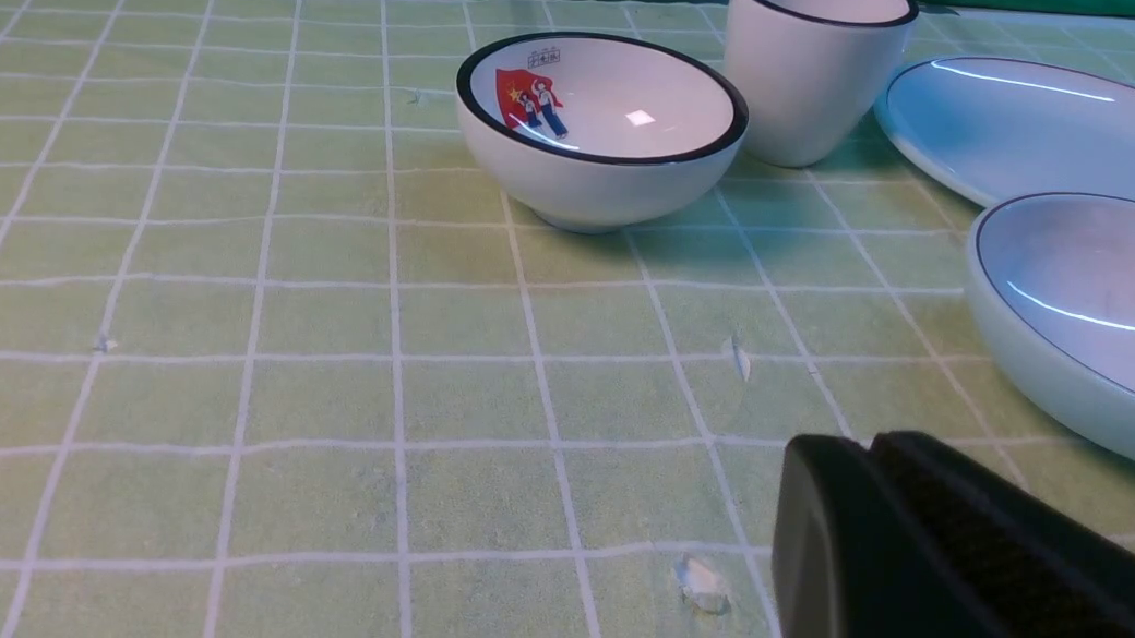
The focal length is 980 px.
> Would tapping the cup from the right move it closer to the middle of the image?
yes
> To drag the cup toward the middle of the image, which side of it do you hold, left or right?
left
